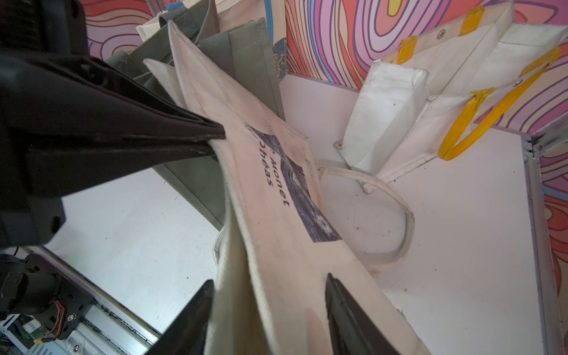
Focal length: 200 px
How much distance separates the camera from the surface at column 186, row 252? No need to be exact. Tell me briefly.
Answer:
About 43 centimeters.
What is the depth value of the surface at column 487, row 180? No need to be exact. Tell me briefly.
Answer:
It's 46 centimeters away.
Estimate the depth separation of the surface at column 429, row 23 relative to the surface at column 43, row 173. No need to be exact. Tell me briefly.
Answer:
Estimated 38 centimeters.
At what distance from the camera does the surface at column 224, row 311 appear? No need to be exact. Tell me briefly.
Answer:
It's roughly 8 centimeters from the lens.
